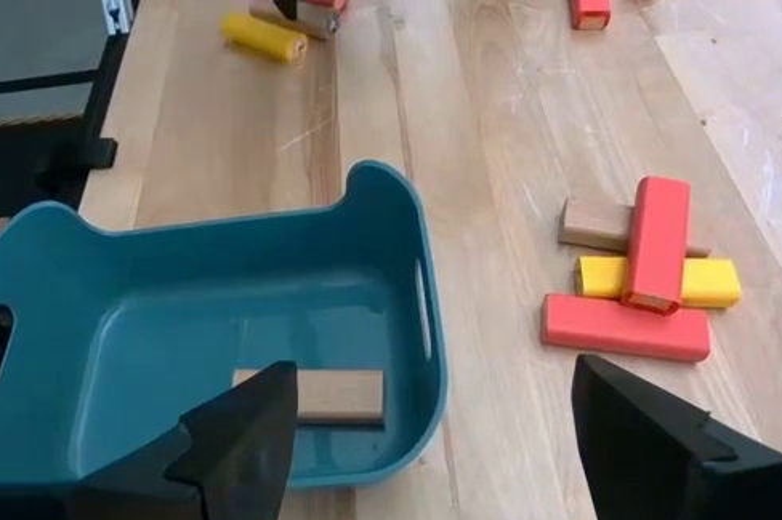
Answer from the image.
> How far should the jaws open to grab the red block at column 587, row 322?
Looks like 0.022 m.
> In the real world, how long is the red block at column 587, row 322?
Somewhere around 0.077 m.
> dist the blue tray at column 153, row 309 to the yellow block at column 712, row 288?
They're about 0.300 m apart.
